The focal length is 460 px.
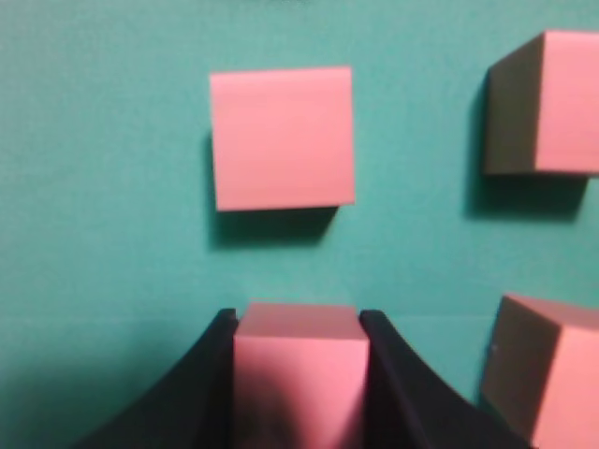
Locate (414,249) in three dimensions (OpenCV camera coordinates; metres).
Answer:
(0.032, 0.012, 0.129)

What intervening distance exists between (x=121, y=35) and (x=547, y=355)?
0.438 feet

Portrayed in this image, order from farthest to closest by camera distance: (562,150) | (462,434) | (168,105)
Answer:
(168,105) → (562,150) → (462,434)

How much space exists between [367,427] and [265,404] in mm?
24

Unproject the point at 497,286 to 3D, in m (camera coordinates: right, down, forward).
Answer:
(0.055, 0.022, 0.129)

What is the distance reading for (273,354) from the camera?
0.327 ft

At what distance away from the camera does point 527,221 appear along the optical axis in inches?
5.04

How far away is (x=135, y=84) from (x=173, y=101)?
1.1cm

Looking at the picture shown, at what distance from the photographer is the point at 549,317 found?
0.351 ft

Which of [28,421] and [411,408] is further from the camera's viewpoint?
[28,421]

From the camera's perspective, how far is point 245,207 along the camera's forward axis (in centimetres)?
10.2

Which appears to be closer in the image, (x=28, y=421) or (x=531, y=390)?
(x=531, y=390)

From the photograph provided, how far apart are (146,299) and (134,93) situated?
5.8 cm

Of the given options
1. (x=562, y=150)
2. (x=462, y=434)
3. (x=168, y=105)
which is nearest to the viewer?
(x=462, y=434)

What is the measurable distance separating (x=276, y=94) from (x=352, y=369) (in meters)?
0.062

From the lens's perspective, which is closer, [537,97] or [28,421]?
[537,97]

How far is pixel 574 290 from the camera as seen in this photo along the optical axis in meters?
0.130

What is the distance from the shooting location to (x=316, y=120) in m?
0.100

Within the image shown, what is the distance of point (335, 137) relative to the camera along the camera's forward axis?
0.328 feet

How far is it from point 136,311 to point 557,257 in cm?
11.9

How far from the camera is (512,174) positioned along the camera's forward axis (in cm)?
11.8

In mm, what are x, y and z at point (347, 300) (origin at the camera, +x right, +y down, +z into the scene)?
(13, 27, 131)

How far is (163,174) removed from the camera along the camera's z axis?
0.129 m
